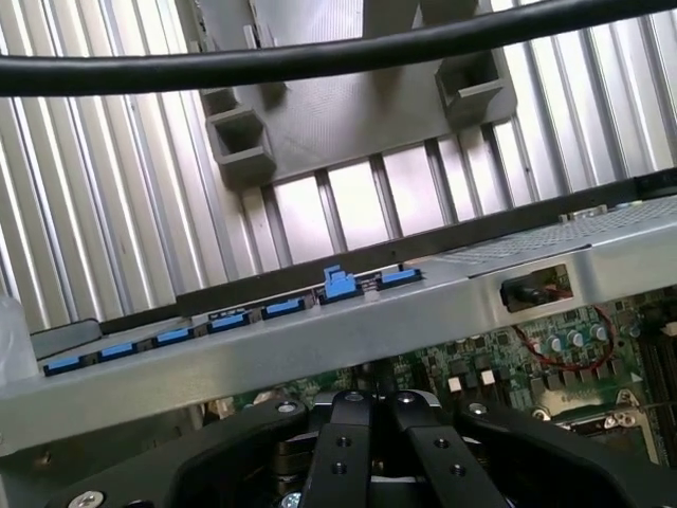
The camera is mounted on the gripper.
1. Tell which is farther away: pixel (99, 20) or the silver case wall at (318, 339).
pixel (99, 20)
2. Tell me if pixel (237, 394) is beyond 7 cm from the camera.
Yes
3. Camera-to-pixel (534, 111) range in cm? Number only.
28.5
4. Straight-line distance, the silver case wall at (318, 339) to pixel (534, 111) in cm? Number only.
25.1
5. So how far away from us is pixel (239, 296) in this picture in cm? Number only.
27.9
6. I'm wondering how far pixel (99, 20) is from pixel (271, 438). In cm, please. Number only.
32.6
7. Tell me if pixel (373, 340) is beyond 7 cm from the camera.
Yes
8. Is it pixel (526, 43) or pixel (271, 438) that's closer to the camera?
pixel (271, 438)
